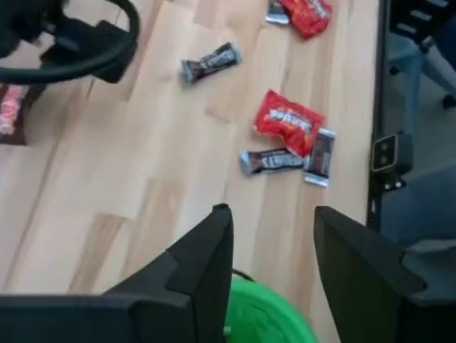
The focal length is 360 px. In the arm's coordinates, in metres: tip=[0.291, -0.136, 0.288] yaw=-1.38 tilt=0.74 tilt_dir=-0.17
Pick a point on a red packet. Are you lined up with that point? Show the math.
Red packet: pixel (287, 121)
Going straight down, the gripper lands at: (168, 264)
Gap right in the picture ≈ 0.132 m
Gap up in the picture ≈ 0.172 m
Picture right, in the arm's axes = (cos(yaw), sin(yaw)) = (cos(-1.38), sin(-1.38)) = (0.190, -0.982)
Picture up, in the arm's axes = (-sin(yaw), cos(yaw)) = (0.982, 0.190)
Move = gap right × picture right + gap up × picture up = 0.132 × (0.190, -0.982) + 0.172 × (0.982, 0.190) = (0.194, -0.097) m
New position = tip + move = (0.291, -0.136) + (0.194, -0.097) = (0.485, -0.233) m
Distance to move = √(0.194² + (-0.097)²) = 0.217 m
Lined up (within 0.02 m)? 0.217 ≥ 0.02, so no
